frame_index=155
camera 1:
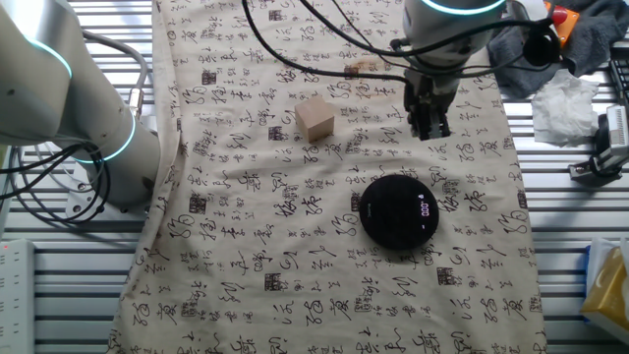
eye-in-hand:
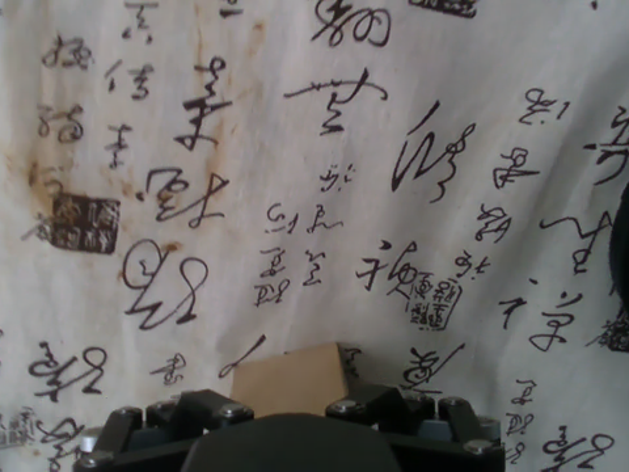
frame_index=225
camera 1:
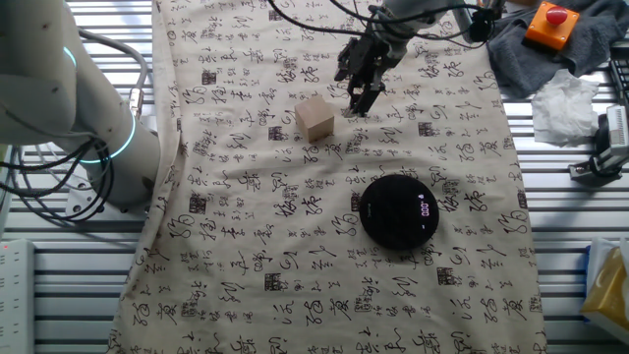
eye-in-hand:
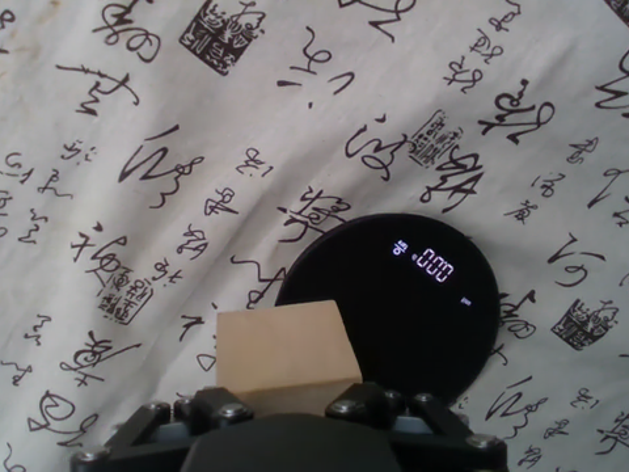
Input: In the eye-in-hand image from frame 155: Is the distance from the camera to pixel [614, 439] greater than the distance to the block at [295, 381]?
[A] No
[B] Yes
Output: B
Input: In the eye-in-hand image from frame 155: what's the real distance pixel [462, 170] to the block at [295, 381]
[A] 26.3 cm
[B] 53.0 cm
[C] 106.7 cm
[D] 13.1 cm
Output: D
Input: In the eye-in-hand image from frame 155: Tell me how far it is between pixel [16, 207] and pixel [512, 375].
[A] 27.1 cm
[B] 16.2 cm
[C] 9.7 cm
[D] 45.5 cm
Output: A
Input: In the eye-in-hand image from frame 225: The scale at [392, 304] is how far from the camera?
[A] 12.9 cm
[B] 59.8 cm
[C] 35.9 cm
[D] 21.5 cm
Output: C
